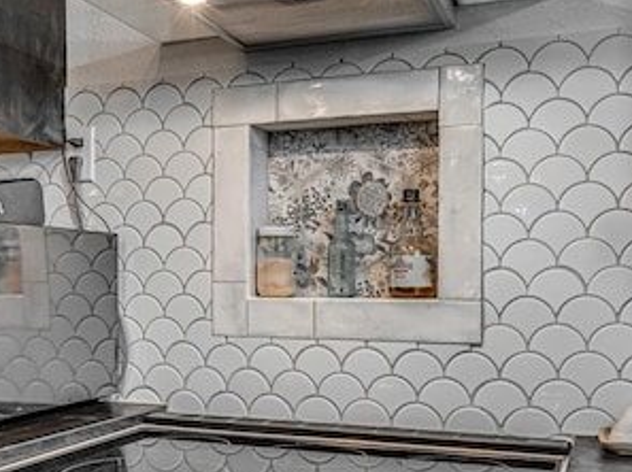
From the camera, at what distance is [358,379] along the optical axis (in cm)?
162

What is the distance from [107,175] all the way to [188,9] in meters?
0.46

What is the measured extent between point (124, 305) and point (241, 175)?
0.38 metres

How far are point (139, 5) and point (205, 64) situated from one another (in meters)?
0.23

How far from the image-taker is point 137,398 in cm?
178

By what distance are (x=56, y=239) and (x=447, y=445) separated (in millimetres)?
814

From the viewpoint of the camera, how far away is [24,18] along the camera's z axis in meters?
1.77

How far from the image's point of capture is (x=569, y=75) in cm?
154

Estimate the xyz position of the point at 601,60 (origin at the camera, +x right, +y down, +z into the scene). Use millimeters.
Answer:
(477, -291, 1528)

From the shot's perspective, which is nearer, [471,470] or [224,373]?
[471,470]

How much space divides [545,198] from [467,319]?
249mm

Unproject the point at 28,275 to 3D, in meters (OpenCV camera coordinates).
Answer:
(-0.52, 0.07, 1.52)

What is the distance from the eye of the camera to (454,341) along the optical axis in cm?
156

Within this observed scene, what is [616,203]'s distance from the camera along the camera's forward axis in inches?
59.4

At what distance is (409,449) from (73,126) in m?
1.01

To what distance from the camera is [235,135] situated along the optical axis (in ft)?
5.69

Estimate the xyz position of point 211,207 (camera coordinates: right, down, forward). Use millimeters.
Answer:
(-213, -56, 1754)

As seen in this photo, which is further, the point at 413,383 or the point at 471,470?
the point at 413,383

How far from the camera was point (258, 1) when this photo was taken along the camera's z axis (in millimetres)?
1451

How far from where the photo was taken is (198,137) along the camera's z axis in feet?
5.82
